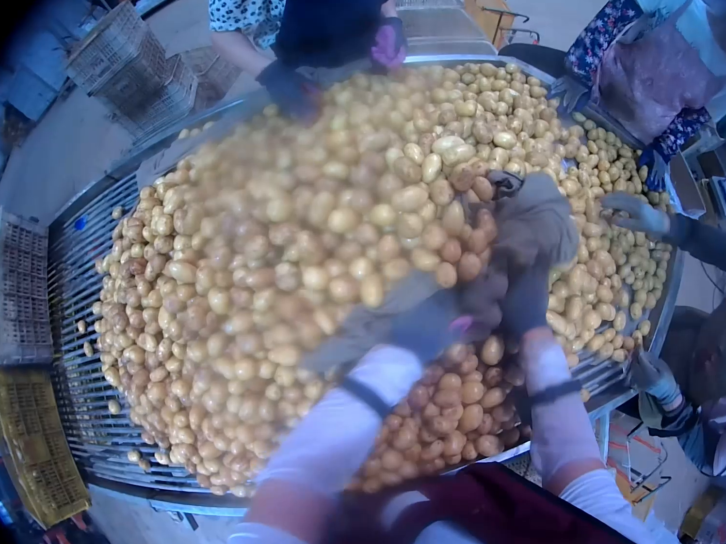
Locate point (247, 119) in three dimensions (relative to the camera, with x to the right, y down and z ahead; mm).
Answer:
(-280, -363, 604)

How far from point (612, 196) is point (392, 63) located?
63.7cm

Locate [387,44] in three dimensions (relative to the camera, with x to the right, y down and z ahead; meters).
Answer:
(0.041, -0.516, 0.527)

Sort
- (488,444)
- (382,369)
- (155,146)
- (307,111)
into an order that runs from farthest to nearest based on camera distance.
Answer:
(155,146)
(307,111)
(488,444)
(382,369)

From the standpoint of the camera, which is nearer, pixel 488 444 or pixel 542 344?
pixel 542 344

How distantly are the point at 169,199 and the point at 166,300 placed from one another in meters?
0.193

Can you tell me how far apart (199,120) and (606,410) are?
1205 millimetres

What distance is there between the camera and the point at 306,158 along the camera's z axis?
49.0cm

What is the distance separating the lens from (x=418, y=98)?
0.573 m

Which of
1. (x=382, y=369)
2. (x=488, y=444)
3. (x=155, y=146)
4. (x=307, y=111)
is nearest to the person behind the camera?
(x=382, y=369)

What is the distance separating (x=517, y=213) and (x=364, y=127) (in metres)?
0.324

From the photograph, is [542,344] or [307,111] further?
[307,111]

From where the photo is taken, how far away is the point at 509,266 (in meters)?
0.455

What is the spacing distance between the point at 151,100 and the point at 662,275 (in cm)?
228.6

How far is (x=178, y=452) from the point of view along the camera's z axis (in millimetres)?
481

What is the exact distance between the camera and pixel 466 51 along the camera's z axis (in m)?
0.898

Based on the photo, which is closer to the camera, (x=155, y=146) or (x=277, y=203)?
(x=277, y=203)

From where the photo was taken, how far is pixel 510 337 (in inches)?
18.11

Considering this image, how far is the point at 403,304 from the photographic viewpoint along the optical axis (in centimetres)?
44.2

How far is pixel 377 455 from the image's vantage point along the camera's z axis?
462mm

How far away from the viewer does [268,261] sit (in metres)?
0.464

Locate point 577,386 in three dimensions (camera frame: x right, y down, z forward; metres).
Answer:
(0.304, 0.164, 0.322)

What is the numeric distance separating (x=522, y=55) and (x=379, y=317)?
88.7 centimetres
